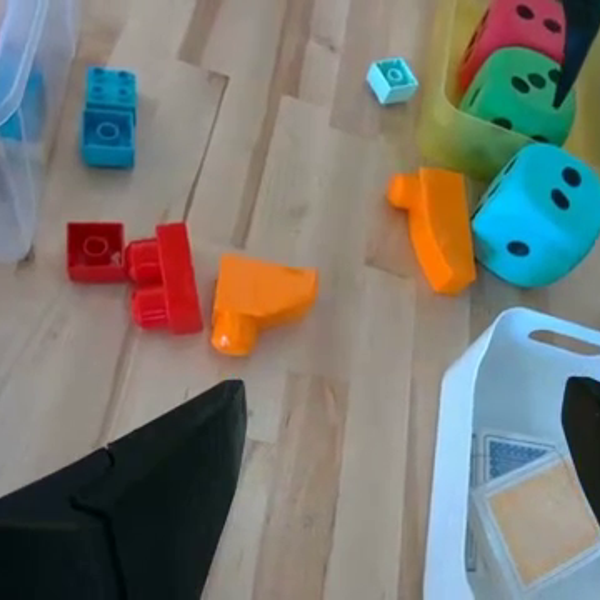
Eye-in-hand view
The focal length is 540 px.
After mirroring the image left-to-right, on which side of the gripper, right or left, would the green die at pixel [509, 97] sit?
left
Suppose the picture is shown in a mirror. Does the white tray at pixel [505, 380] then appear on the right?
no
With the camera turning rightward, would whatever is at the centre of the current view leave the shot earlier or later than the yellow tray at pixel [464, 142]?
earlier
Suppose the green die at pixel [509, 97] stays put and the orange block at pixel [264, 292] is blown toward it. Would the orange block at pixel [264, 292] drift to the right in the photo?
yes
